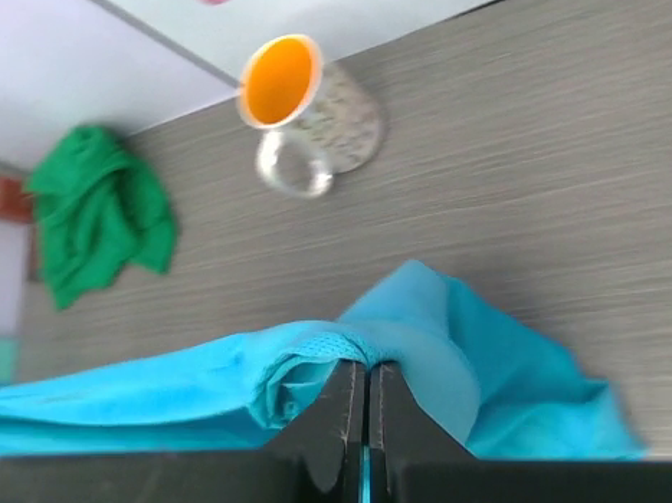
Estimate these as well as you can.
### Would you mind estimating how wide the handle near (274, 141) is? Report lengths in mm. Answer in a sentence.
The true width of the handle near (274, 141) is 55 mm.

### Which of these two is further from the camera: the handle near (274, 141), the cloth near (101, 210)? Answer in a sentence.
Between the handle near (274, 141) and the cloth near (101, 210), the greater distance from the camera belongs to the cloth.

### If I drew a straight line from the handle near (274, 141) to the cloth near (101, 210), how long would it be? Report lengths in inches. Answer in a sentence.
The vector from the handle near (274, 141) to the cloth near (101, 210) has a length of 12.8 in.

